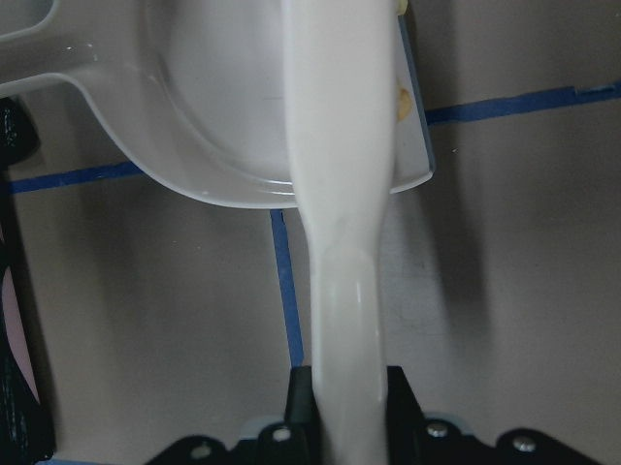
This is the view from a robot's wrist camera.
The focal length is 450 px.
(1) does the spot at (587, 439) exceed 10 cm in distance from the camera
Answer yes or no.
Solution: yes
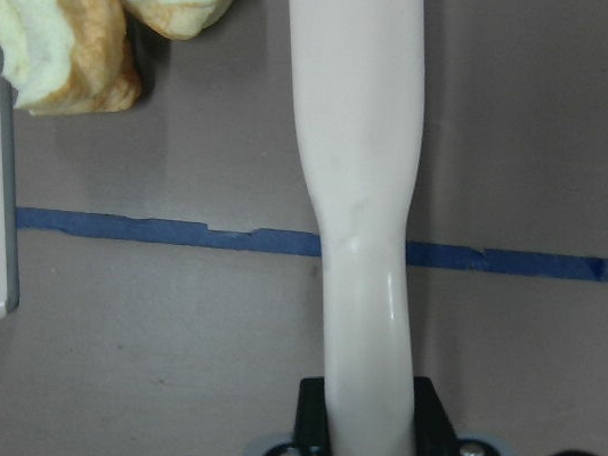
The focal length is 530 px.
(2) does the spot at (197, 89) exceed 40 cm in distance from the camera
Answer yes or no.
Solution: no
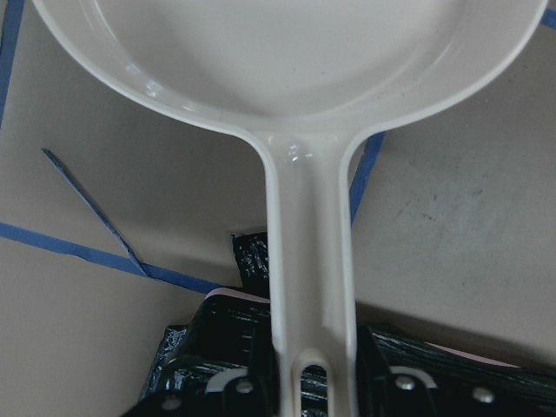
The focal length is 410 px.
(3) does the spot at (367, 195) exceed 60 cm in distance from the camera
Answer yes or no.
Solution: no
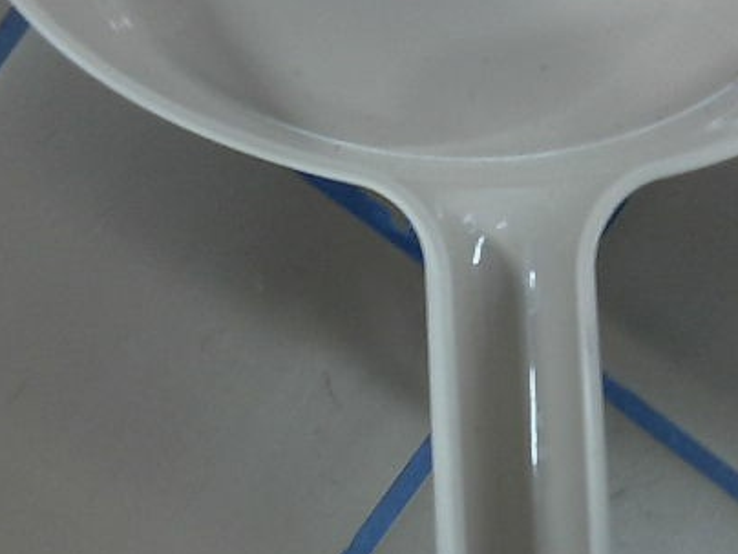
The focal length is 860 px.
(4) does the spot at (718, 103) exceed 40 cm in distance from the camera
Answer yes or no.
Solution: no
